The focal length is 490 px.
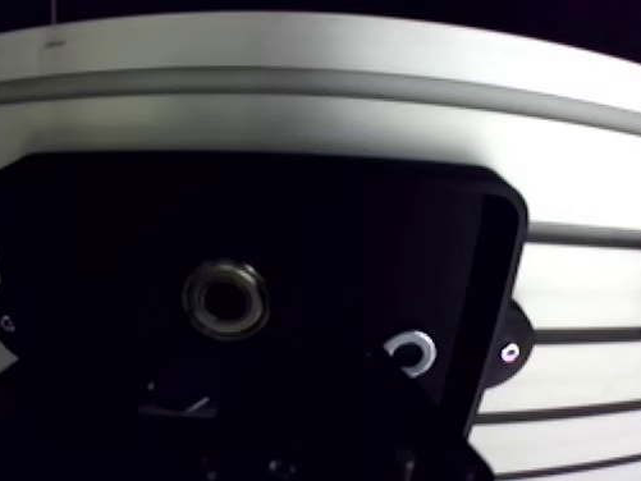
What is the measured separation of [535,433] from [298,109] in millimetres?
201

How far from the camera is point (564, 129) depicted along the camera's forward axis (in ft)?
0.540

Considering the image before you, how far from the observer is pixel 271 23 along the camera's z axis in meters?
0.151

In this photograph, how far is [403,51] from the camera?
155mm

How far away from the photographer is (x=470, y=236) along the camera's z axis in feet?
0.580

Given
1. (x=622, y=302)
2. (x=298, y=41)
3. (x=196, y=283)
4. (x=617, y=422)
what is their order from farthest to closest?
(x=617, y=422), (x=622, y=302), (x=196, y=283), (x=298, y=41)

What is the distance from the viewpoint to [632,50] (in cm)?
15.2

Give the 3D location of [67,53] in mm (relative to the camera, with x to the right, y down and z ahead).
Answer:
(-92, -69, 151)

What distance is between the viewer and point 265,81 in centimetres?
16.3

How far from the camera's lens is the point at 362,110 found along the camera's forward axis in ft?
0.536

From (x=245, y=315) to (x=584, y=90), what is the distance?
0.503 feet

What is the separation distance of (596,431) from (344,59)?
23.7 cm

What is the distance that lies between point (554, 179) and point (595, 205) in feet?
0.078

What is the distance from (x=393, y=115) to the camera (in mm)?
164

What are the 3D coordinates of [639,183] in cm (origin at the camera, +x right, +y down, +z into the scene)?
(13.3, -2.5, 17.2)

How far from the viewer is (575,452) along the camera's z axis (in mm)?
237

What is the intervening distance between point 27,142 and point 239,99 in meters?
0.088

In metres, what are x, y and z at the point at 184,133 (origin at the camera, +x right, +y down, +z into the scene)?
(-0.048, -0.038, 0.166)

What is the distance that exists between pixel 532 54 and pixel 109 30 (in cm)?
14.9

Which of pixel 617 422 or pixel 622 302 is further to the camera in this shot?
pixel 617 422

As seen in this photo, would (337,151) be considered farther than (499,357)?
No

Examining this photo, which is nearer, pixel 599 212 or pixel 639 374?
pixel 599 212

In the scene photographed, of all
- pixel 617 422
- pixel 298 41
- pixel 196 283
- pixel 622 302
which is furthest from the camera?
pixel 617 422
